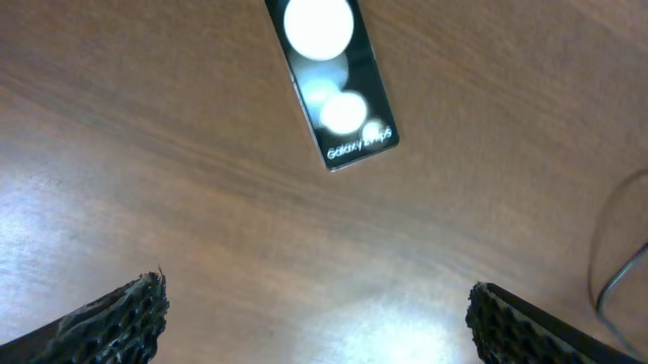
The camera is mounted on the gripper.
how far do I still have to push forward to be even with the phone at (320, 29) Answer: Roughly 23.4 centimeters.
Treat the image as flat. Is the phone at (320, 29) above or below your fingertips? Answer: Above.
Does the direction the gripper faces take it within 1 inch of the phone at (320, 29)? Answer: no
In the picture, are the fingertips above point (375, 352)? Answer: Yes.
